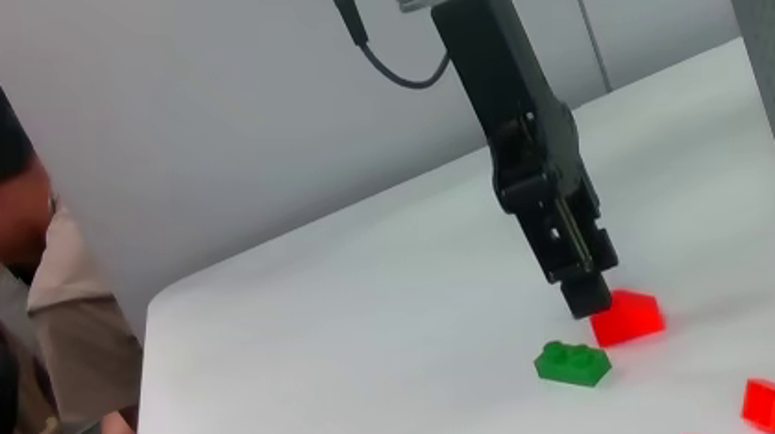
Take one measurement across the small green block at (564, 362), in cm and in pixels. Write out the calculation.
Actual size ≈ 3.4 cm
Endpoints: (537, 359), (609, 369)
Size in pixels = sqrt((609 - 537)^2 + (369 - 359)^2) = 73 px
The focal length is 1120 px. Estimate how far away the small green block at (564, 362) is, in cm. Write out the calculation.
Distance = focal length * actual size / size in pixels = 1120 * 3.4 / 73 = 52.2 cm
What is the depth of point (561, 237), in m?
0.481
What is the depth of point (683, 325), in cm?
52.3
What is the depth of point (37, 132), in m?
0.765
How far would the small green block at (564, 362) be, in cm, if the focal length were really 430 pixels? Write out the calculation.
Distance = focal length * actual size / size in pixels = 430 * 3.4 / 73 = 20.0 cm
